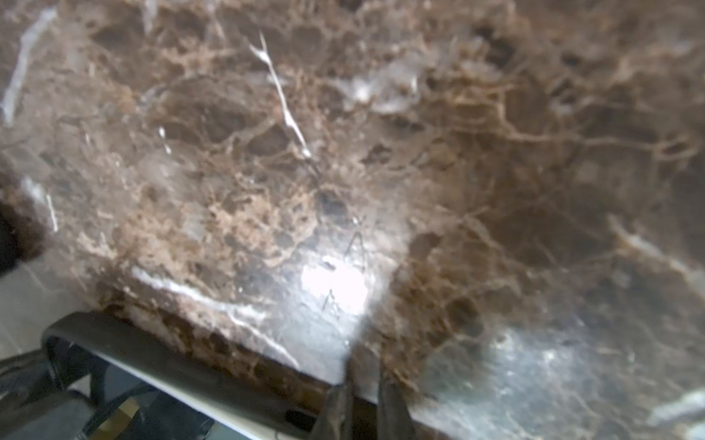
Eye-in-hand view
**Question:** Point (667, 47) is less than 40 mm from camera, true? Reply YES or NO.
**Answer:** NO

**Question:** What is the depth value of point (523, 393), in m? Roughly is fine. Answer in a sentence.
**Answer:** The camera is separated from point (523, 393) by 0.08 m.

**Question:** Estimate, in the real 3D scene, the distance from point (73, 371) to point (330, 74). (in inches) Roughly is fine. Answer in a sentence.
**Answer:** From point (73, 371) to point (330, 74) it is 5 in.

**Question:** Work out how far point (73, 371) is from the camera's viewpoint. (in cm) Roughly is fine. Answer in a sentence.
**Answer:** The camera sees point (73, 371) at a depth of 12 cm.

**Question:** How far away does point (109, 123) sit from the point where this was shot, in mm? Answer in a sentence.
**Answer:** Along the camera's viewing axis, point (109, 123) is 91 mm out.

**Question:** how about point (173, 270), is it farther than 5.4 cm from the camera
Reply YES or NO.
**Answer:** YES

